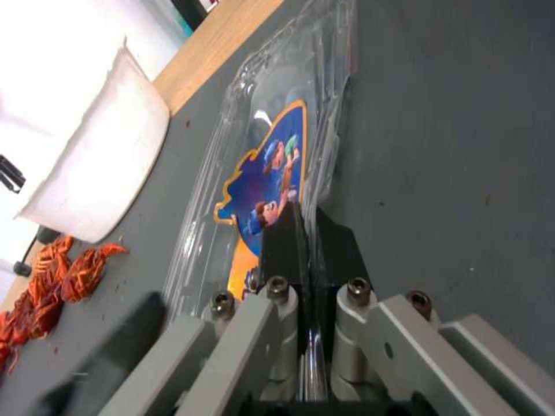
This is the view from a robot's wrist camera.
| greater camera distance (the spot at pixel [126, 212], the spot at pixel [468, 335]) | the spot at pixel [126, 212] |
| the spot at pixel [439, 59] vs the spot at pixel [460, 291] closest | the spot at pixel [460, 291] |
| camera depth of the spot at pixel [528, 106] | 11 cm |
